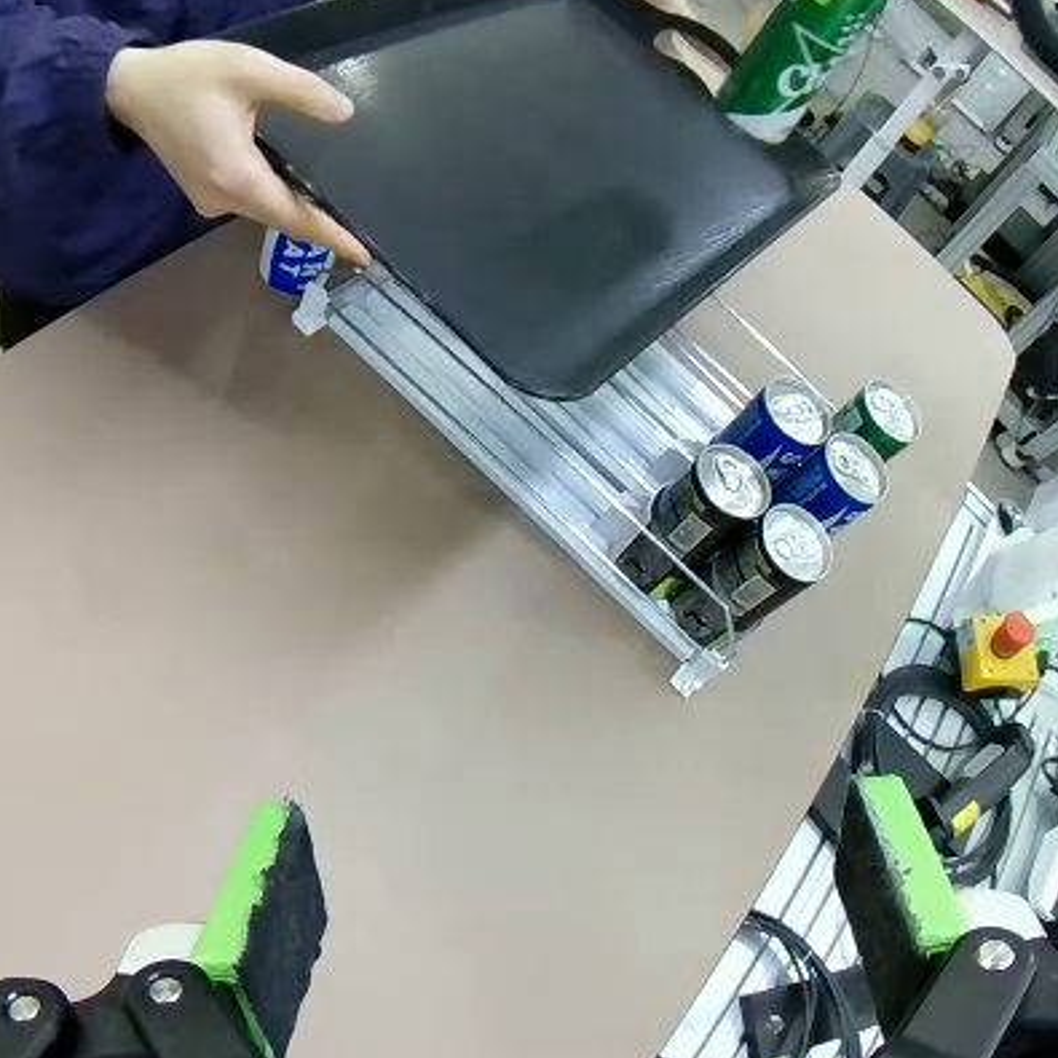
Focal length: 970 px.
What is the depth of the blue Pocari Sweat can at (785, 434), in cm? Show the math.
True span ≈ 5.3 cm
Opposite edges: (751, 400), (810, 459)
Apparent span = √((810 − 751)² + (459 − 400)²) = 83 px
Depth = focal length × true span ÷ apparent span = 970 × 5.3 ÷ 83 = 61.9 cm
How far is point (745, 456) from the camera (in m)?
0.58
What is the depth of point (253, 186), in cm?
43.5
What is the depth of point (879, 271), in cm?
98.0
